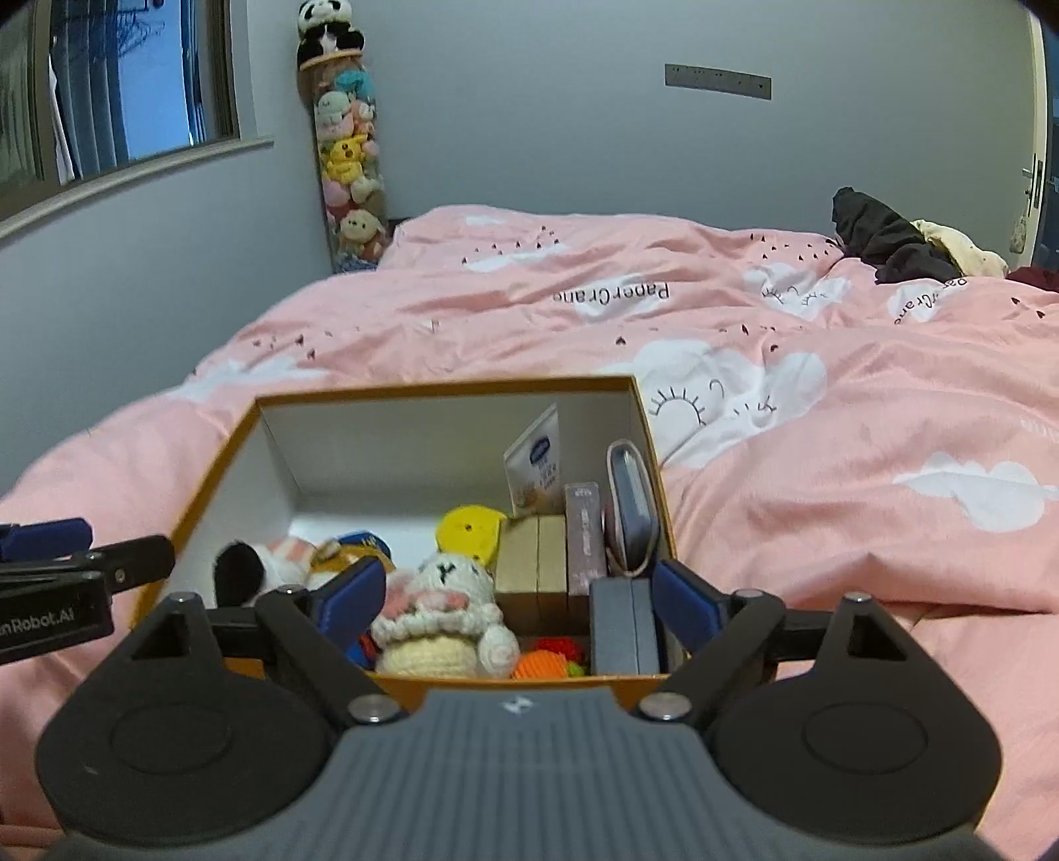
How far is the dark case at (626, 630) from me, looking through this camera? -> 23.6cm or so.
Find a yellow disc. Give the pixel, then the depth in cm. -> (470, 530), 36.8cm
Give a pixel on the pink duvet, and its distance along the optical axis in cm. -> (795, 464), 29.2cm
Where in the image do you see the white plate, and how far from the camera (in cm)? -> I can't see the white plate here.
